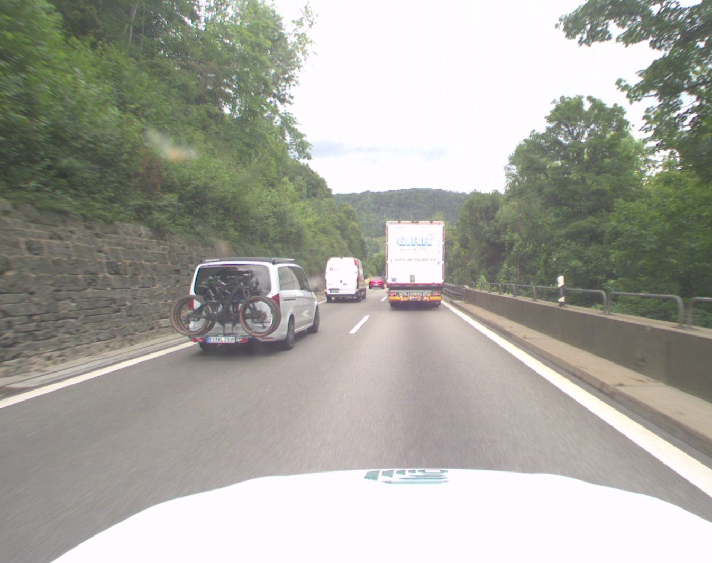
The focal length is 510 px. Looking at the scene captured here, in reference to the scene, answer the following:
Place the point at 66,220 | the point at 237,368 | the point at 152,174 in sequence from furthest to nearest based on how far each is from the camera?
the point at 152,174
the point at 66,220
the point at 237,368

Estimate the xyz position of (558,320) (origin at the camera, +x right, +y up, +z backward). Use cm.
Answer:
(435, -83, -1056)

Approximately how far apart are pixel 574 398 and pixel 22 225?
9376mm

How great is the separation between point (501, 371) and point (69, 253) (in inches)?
332

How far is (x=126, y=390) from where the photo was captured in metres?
7.26

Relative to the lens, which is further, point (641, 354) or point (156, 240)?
point (156, 240)

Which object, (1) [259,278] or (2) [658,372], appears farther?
(1) [259,278]

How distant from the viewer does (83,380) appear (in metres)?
8.06

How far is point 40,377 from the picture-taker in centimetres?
829

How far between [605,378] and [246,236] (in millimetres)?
18526

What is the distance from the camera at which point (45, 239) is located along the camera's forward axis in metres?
9.95

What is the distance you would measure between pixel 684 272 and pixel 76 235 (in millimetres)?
19176

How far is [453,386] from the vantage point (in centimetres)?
697

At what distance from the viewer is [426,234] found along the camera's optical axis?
21.6 meters

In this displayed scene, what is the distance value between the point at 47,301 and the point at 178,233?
21.5ft

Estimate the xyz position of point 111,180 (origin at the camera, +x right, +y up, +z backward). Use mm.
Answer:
(-5604, 2325, -12470)

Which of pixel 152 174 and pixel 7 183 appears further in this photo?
pixel 152 174

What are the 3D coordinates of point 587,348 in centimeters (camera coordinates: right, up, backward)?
(420, -120, -888)

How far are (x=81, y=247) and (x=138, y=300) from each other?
78.4 inches

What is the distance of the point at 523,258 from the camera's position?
126ft

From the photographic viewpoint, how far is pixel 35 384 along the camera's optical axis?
7.69m

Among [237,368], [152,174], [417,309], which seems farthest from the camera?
[417,309]

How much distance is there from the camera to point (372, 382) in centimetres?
743
